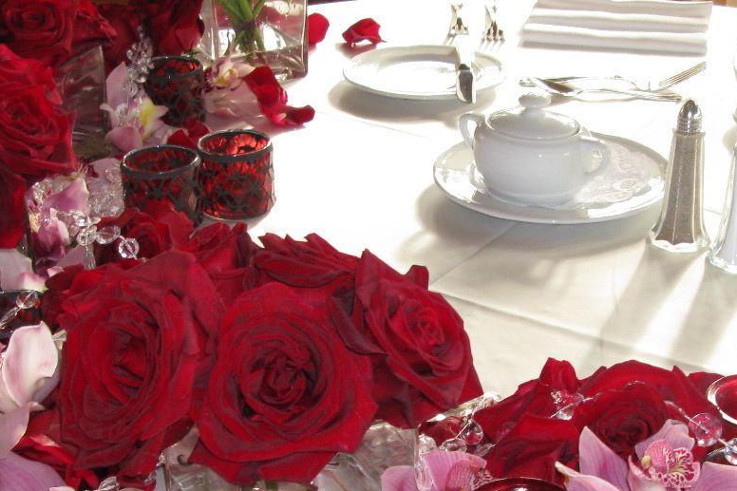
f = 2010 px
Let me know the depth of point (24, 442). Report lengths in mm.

The camera is 1072 millimetres from point (24, 442).

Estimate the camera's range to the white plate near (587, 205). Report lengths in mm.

1413 millimetres or so.

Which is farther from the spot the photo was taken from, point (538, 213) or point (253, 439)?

I'd go with point (538, 213).

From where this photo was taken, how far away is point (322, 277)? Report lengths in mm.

1015 millimetres from the camera.

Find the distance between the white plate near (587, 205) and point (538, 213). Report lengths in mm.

Around 43 millimetres.

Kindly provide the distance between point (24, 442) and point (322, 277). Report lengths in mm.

I'd say 192 millimetres.

